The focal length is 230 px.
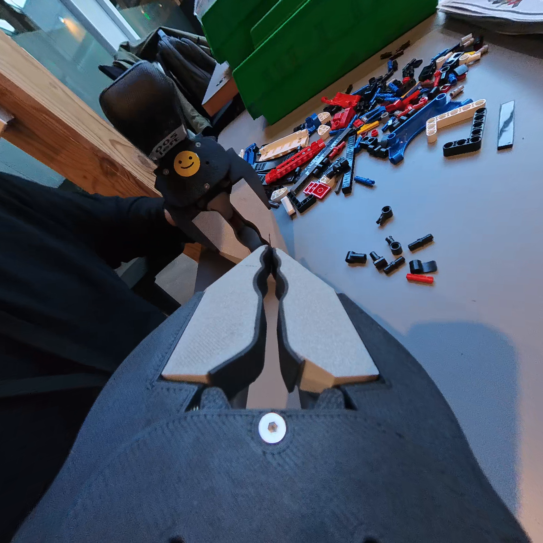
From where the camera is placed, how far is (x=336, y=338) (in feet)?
0.249

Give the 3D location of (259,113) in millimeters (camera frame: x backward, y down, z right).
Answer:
(-411, -285, -22)

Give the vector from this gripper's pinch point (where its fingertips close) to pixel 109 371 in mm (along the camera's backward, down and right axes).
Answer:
(-111, 130, -188)

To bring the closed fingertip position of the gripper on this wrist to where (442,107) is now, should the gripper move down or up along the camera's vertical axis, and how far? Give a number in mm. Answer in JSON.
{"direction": "up", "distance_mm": 133}

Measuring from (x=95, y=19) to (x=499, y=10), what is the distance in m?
5.197

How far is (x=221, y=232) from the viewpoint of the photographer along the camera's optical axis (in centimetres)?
21.5

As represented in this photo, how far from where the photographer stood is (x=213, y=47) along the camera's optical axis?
0.494 metres

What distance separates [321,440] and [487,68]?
0.328m

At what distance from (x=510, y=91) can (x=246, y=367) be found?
0.287 m

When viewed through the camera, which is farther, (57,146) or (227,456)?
(57,146)

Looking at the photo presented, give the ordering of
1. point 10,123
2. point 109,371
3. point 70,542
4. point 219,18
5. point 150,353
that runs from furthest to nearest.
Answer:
point 10,123
point 219,18
point 109,371
point 150,353
point 70,542

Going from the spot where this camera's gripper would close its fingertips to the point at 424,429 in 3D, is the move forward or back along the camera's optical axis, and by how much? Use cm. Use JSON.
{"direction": "back", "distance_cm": 10.0}

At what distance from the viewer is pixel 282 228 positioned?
0.877ft

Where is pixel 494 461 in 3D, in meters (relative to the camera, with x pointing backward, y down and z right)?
(-0.101, 0.084, 0.099)

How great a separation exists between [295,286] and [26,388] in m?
0.275

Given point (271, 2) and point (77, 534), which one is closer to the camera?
point (77, 534)

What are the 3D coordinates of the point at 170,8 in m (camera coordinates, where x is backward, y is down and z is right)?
(-4.685, -5.406, -2.073)

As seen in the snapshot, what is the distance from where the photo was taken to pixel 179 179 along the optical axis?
215 mm

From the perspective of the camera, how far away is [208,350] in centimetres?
7.1

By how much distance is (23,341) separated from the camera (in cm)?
21.7

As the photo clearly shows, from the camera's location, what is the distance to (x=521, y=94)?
0.579 feet

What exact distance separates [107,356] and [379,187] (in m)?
0.352

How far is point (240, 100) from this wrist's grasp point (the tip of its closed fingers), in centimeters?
90.3

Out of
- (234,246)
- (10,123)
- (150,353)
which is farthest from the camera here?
(10,123)

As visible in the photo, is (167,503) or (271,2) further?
(271,2)

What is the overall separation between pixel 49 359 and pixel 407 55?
54.1cm

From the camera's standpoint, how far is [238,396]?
0.192 metres
